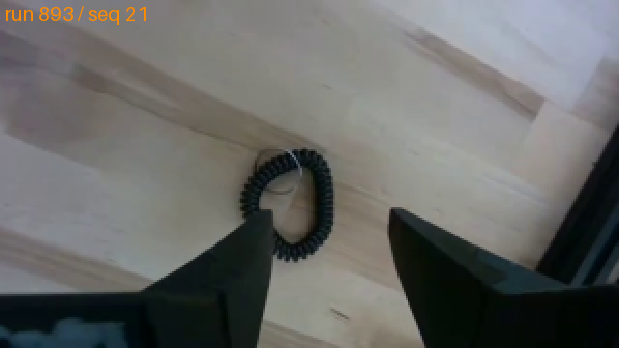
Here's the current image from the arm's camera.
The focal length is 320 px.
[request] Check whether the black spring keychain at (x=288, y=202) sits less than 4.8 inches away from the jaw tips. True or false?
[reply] true
